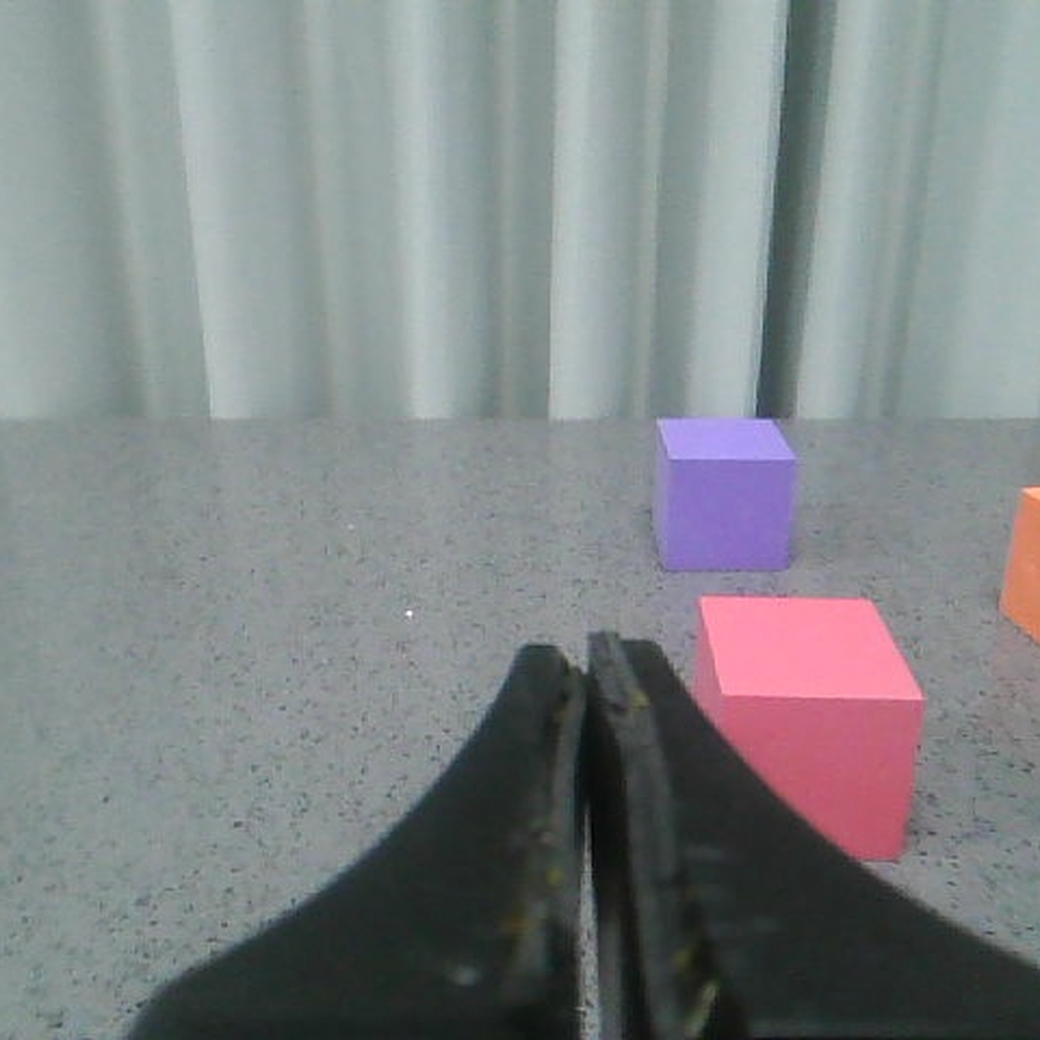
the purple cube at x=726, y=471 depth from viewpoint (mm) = 498
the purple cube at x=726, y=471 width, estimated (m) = 0.066
